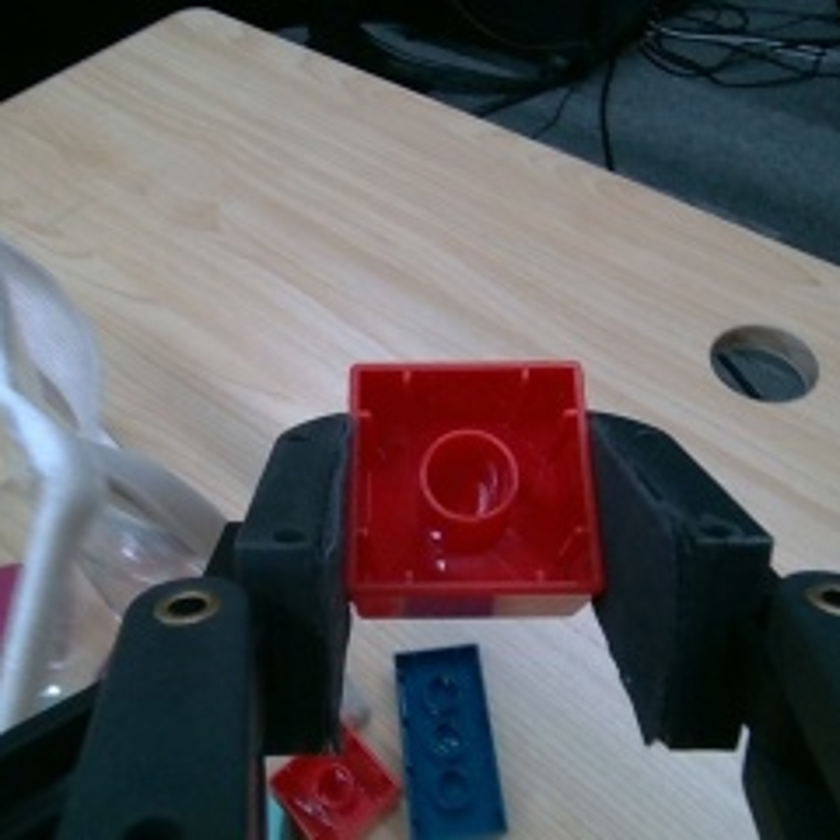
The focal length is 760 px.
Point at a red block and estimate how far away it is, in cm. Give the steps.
Pixel: (470, 456)
Opposite edges: (474, 365), (474, 614)
Size in pixels = 614 − 365 = 249 px
Real size ≈ 3.3 cm
Depth = focal length × real size ÷ size in pixels = 760 × 3.3 ÷ 249 = 10.1 cm
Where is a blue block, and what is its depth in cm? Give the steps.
Pixel: (456, 806)
Opposite edges: (405, 749), (492, 738)
Size in pixels = √((492 − 405)² + (749 − 738)²) = 88 px
Real size ≈ 3.0 cm
Depth = focal length × real size ÷ size in pixels = 760 × 3.0 ÷ 88 = 25.9 cm
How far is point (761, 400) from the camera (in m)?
0.355
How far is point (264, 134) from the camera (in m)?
0.513
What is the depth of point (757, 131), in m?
1.531
